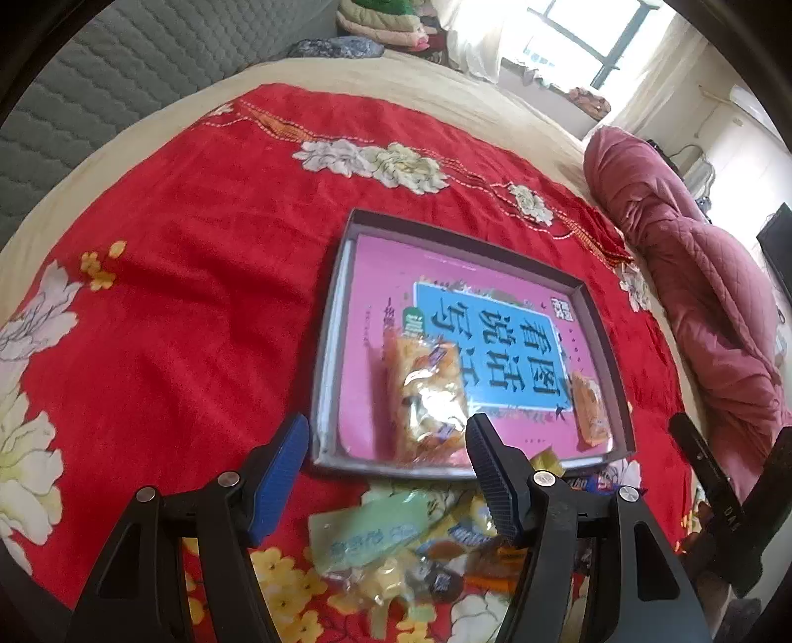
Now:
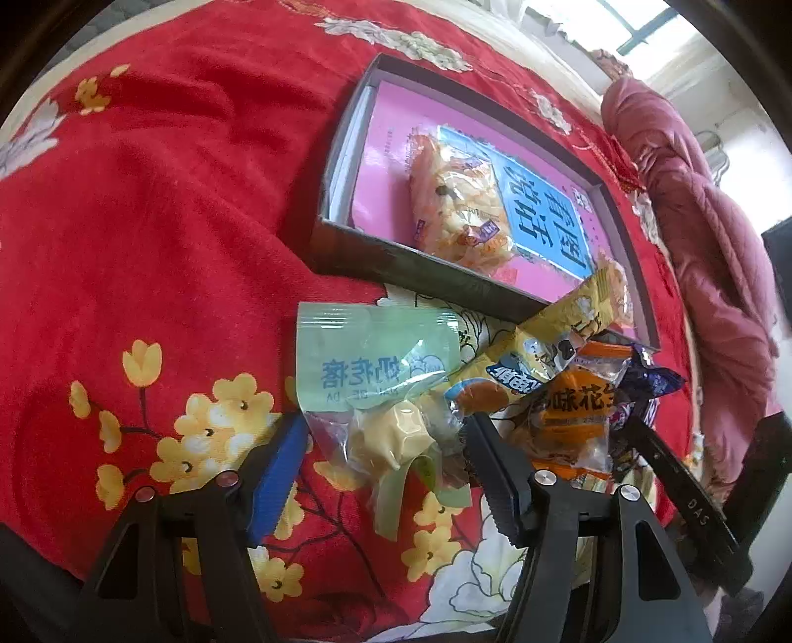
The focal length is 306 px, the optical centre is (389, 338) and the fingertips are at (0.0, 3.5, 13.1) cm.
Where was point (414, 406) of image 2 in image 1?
[394, 562]
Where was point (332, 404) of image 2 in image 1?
[336, 566]
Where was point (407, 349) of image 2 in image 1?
[387, 524]
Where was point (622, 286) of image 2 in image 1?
[595, 404]
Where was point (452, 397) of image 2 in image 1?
[421, 553]
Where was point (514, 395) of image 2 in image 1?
[469, 548]
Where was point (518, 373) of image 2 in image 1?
[472, 533]
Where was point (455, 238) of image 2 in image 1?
[417, 447]
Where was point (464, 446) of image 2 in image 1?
[430, 585]
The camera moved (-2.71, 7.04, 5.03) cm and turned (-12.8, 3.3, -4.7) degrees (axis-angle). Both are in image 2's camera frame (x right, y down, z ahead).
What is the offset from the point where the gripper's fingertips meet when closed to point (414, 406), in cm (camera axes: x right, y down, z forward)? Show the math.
Same point in image 1: (394, 562)
Lens distortion: too large to triangulate
Estimated depth ≈ 11.6 cm
Right of the camera = (x − centre x) × depth / focal length = (414 − 389) × 11.6 / 306 = 0.9 cm
Down from the camera = (y − centre y) × depth / focal length = (406 − 338) × 11.6 / 306 = 2.6 cm
From the fingertips = (right, down, depth) − fingertips = (0.9, 2.6, 11.6) − (0.0, 3.5, 13.1) = (0.9, -0.9, -1.5) cm
Between the fingers? maybe
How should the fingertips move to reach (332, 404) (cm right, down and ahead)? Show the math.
Same point in image 1: (336, 566)
Lens distortion: too large to triangulate
Estimated depth ≈ 11.1 cm
Right of the camera = (x − centre x) × depth / focal length = (332 − 389) × 11.1 / 306 = -2.1 cm
Down from the camera = (y − centre y) × depth / focal length = (404 − 338) × 11.1 / 306 = 2.4 cm
From the fingertips = (right, down, depth) − fingertips = (-2.1, 2.4, 11.1) − (0.0, 3.5, 13.1) = (-2.1, -1.1, -2.0) cm
Between the fingers? maybe
